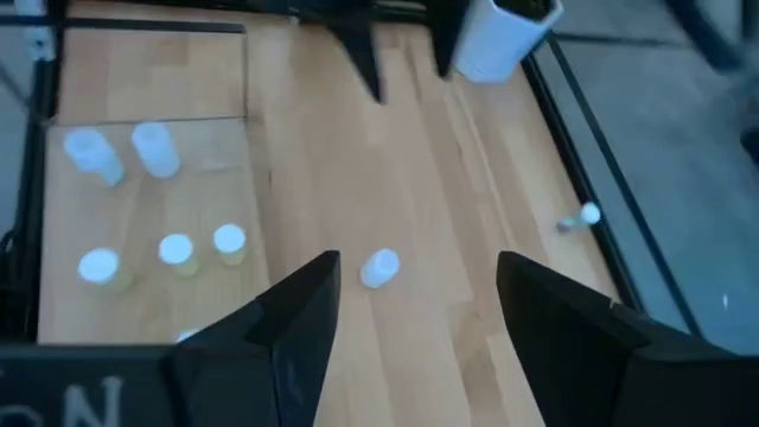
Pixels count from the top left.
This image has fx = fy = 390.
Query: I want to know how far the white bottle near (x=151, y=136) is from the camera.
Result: About 36.2 centimeters from the camera.
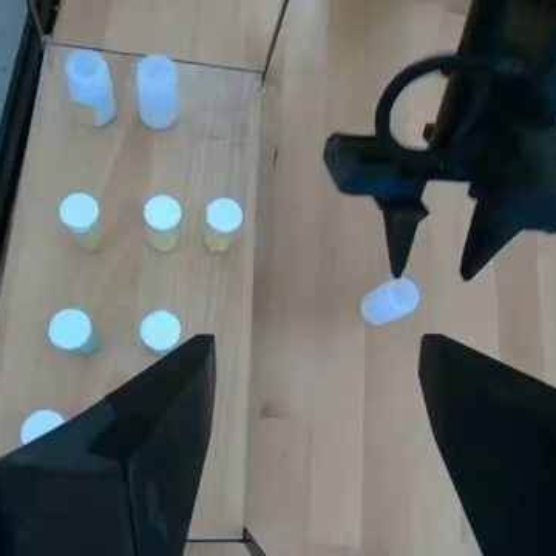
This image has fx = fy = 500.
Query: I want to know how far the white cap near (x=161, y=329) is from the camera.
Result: About 33.6 centimeters from the camera.
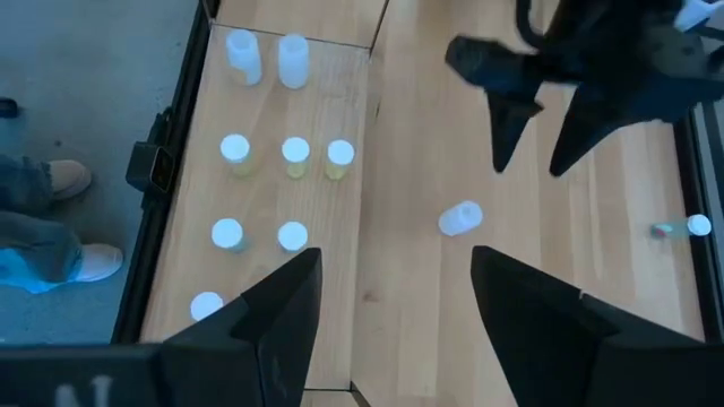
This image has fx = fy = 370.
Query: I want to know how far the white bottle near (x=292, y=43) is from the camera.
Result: About 38.7 centimeters from the camera.
